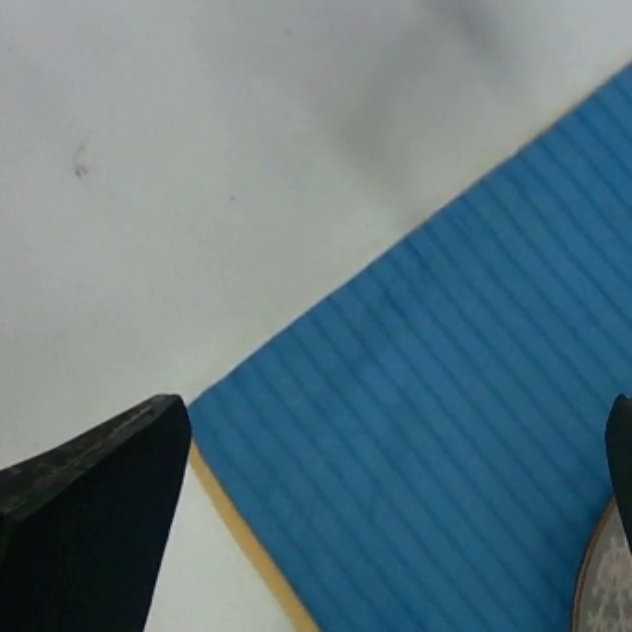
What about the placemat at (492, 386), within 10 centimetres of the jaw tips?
No
